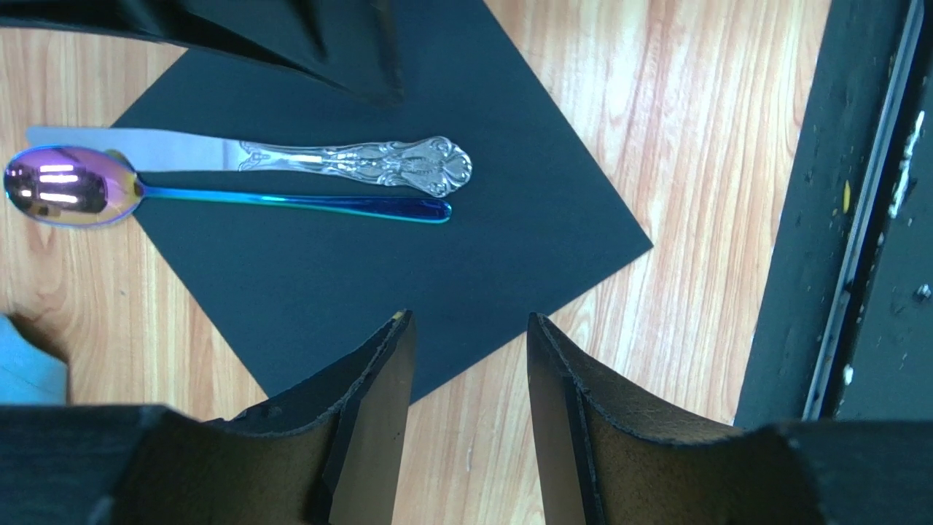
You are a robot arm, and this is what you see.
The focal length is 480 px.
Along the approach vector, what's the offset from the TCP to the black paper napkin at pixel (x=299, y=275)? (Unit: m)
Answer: About 0.063 meters.
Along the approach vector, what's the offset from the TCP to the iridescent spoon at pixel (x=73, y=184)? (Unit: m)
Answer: About 0.084 meters.
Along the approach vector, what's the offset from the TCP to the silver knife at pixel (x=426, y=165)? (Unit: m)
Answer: About 0.090 meters.
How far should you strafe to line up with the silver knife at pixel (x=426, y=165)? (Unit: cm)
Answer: 2.1 centimeters to the left, roughly.
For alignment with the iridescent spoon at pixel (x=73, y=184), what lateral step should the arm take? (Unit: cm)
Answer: My estimate is 18.4 centimeters to the left.
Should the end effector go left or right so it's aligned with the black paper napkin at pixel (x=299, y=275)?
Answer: Left.
